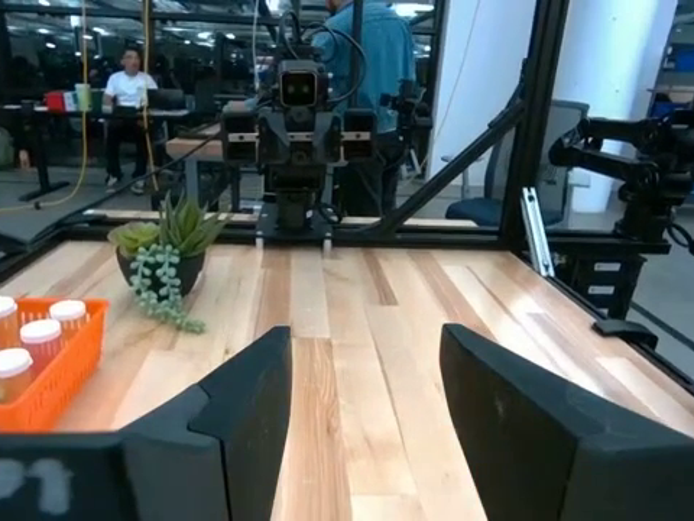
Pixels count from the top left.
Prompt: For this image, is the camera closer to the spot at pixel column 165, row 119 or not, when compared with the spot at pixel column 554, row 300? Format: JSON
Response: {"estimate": false}

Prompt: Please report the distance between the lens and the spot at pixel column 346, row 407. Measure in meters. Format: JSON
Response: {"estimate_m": 0.38}

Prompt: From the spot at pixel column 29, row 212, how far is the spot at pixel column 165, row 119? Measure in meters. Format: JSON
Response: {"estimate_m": 1.16}

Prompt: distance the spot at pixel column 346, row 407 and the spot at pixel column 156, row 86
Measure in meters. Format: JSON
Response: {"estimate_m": 3.87}

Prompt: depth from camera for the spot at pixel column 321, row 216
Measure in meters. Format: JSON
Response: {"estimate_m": 0.80}

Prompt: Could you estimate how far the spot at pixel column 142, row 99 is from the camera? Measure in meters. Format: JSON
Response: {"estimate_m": 3.51}

